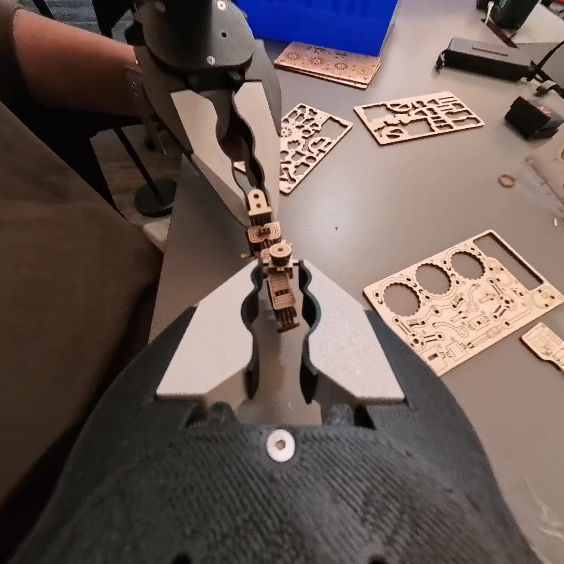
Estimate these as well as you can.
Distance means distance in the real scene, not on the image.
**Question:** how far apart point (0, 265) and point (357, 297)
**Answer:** about 10.8 inches

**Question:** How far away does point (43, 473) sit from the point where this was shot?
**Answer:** about 5.7 inches

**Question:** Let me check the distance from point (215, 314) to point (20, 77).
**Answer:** about 13.8 inches

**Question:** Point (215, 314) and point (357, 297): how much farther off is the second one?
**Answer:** about 5.2 inches

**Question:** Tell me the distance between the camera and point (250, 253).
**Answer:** about 7.0 inches

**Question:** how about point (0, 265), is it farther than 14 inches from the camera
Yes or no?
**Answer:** no

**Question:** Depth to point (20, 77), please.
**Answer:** about 9.3 inches

